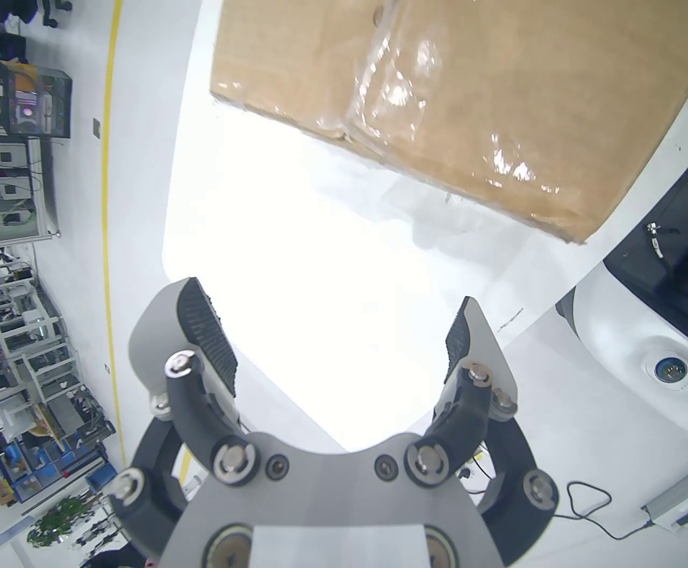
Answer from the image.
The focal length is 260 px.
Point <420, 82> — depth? about 11.1 centimetres
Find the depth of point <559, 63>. about 8.8 centimetres
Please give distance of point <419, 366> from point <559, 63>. about 31.8 centimetres
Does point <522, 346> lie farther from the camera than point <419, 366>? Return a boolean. true
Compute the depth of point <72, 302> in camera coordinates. about 299.9 centimetres
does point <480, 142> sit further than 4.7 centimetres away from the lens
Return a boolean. true
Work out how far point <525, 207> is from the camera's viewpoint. about 11.0 centimetres
